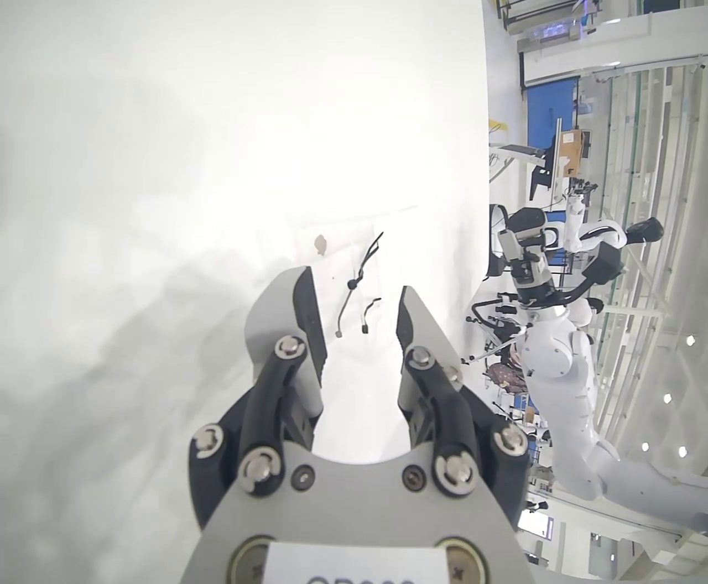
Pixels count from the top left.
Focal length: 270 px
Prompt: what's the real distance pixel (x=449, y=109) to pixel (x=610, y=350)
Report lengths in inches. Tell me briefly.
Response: The distance separating pixel (x=449, y=109) and pixel (x=610, y=350) is roughly 255.4 inches.

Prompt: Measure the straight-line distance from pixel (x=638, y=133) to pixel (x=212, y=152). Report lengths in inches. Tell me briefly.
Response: In the real scene, pixel (x=638, y=133) and pixel (x=212, y=152) are separated by 251.3 inches, point to point.

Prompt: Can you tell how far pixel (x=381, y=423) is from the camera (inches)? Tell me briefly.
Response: Pixel (x=381, y=423) is at a depth of 10.8 inches.

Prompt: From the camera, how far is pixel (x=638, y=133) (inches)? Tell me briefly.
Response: Pixel (x=638, y=133) sits 149.8 inches from the camera.

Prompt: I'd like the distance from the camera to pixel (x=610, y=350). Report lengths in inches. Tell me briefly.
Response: Pixel (x=610, y=350) is at a depth of 186.4 inches.

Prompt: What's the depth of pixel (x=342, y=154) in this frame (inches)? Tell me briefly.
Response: The z-distance from the camera to pixel (x=342, y=154) is 7.6 inches.

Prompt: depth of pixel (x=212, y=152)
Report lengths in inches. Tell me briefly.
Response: The depth of pixel (x=212, y=152) is 4.7 inches.

